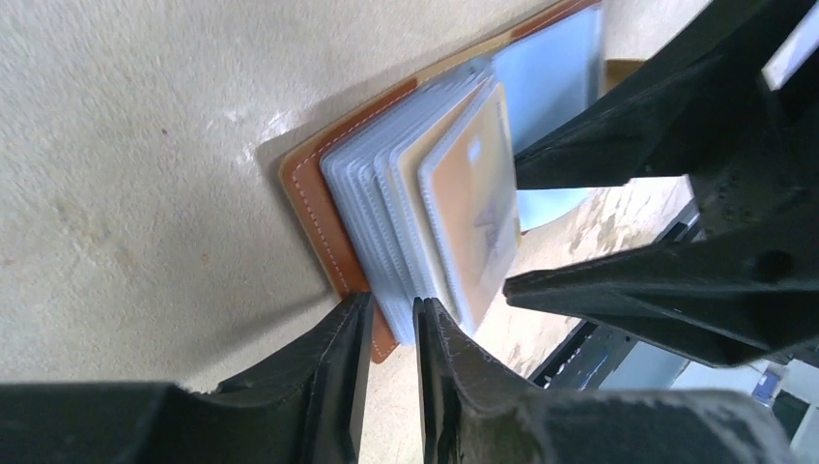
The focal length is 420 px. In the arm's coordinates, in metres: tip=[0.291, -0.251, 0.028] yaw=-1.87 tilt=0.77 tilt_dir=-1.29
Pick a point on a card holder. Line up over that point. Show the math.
Card holder: pixel (299, 176)
Going straight down, the gripper lands at: (391, 302)
Offset right in the image: about -0.025 m
Offset up in the image: about 0.049 m
Image right, in the arm's axes = (cos(yaw), sin(yaw)) = (cos(-1.87), sin(-1.87)) = (-0.295, -0.956)
Image up, in the arm's axes = (-sin(yaw), cos(yaw)) = (0.956, -0.295)
Move = offset right * image right + offset up * image up = -0.025 * (-0.295, -0.956) + 0.049 * (0.956, -0.295) = (0.054, 0.009) m
Target = tip + move = (0.291, -0.251) + (0.054, 0.009) = (0.345, -0.242) m
Distance to move = sqrt(0.054^2 + 0.009^2) = 0.055 m
Lined up before the move (within 0.02 m)? 0.055 >= 0.02, so no
